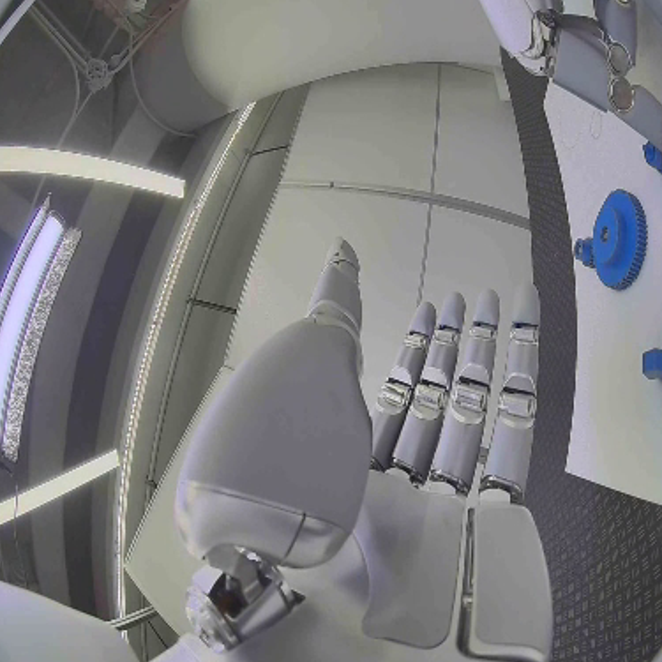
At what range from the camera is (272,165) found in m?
1.868

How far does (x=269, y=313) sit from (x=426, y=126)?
1.104 m

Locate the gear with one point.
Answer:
(618, 237)

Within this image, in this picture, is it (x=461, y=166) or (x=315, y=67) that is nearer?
(x=461, y=166)

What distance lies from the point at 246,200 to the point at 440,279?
5.684 feet

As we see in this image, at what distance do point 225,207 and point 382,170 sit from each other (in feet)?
5.149

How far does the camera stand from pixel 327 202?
1121mm

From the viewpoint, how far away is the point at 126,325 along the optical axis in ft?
5.182

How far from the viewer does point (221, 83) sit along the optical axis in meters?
1.200

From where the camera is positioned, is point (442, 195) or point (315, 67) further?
point (315, 67)

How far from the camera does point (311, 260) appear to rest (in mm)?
1099

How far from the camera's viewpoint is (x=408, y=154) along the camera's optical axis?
3.310 feet

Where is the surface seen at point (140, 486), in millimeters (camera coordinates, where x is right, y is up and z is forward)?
(-1779, -1147, 1647)

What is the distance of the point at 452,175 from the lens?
3.030ft

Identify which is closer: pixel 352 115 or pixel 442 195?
pixel 442 195

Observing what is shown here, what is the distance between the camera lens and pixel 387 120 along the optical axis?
42.23 inches

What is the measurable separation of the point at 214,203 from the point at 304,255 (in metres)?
1.377

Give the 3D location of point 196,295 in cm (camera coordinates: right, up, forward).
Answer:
(-120.2, 25.2, 195.3)
